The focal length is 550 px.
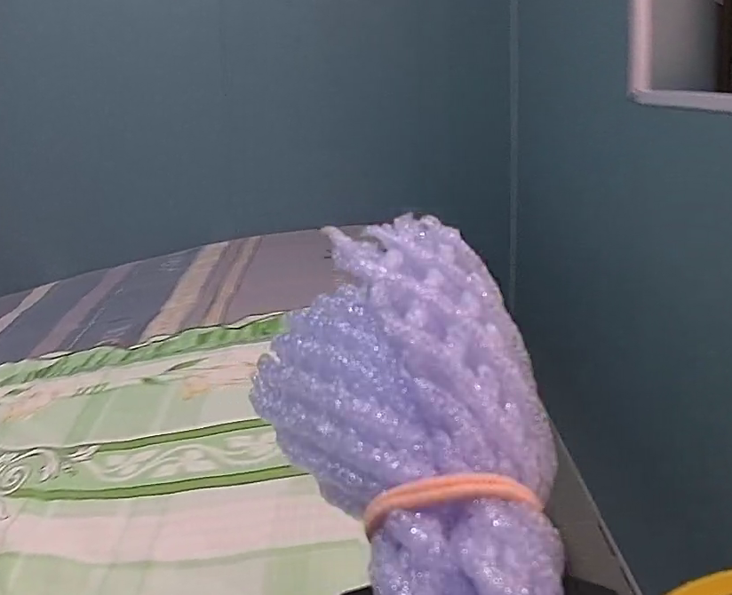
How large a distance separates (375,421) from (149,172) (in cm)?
176.9

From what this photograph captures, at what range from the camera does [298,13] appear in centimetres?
150.1

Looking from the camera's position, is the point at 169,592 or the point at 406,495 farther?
the point at 169,592

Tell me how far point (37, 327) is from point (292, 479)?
1.14m

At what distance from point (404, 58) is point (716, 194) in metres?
1.17

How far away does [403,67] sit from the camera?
5.107 feet

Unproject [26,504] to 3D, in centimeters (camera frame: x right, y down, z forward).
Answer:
(-41.6, 21.0, 52.2)

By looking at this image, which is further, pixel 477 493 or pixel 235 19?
pixel 235 19

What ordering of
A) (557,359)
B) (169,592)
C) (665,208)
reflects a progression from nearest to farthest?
(169,592)
(665,208)
(557,359)

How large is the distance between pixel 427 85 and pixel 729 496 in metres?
1.39

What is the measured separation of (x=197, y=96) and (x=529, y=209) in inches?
42.03

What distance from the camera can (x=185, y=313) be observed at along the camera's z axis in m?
1.15

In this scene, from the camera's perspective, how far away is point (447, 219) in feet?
5.62

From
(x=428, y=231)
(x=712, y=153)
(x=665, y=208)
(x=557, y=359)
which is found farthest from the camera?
(x=557, y=359)

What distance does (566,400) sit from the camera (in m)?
1.26

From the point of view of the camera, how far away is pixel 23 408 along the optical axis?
74.7 centimetres

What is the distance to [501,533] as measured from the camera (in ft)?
0.27

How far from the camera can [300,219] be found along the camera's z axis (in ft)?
5.63

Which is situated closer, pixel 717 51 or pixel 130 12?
pixel 717 51

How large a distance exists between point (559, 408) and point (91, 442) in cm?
110.3

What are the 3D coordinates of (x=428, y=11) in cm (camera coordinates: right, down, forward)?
(14.3, -87.9, 149.3)

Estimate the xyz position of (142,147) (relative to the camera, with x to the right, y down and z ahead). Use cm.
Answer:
(-73.1, -50.5, 162.7)

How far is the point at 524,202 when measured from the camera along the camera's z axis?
1542mm
